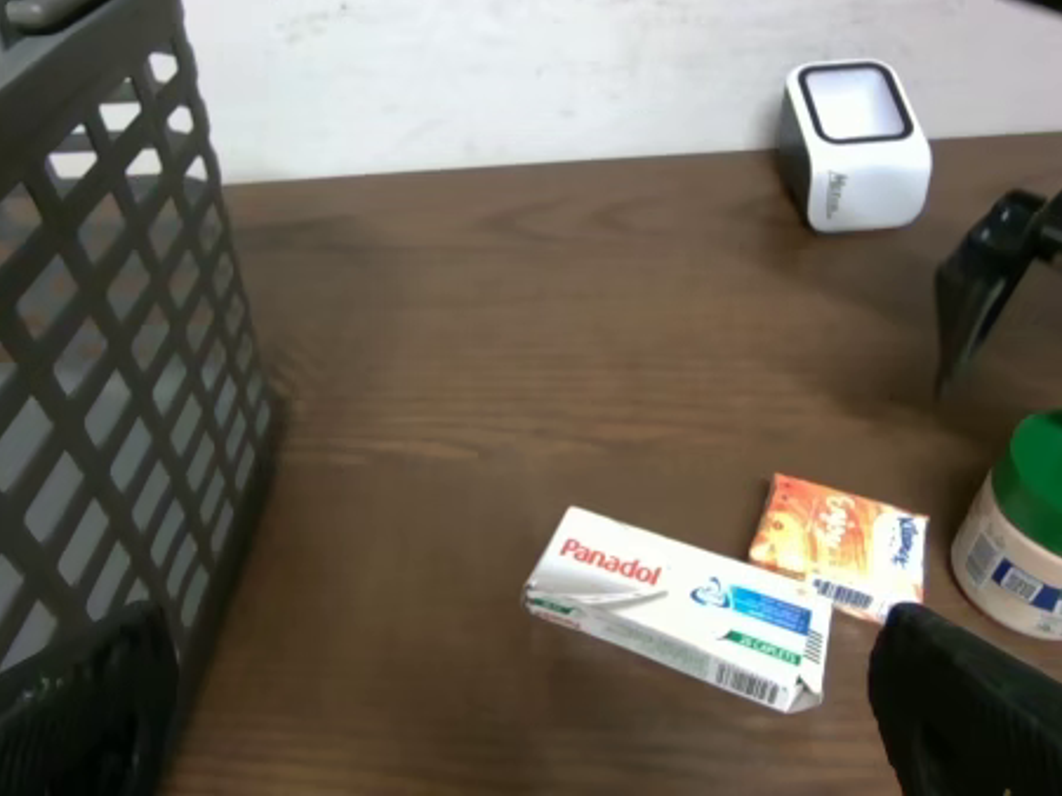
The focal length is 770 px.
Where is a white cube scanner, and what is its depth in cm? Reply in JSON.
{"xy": [853, 147], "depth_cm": 53.6}
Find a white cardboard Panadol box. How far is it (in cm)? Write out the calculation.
Pixel: (700, 611)
Endpoints: (547, 551), (823, 660)
Apparent span = √((823 - 547)² + (660 - 551)²) = 297 px
Actual span ≈ 12.5 cm
Distance = focal length · actual span / apparent span = 770 · 12.5 / 297 = 32.4 cm
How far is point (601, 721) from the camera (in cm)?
32.4
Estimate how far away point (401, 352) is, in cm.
50.3
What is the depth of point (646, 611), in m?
0.333
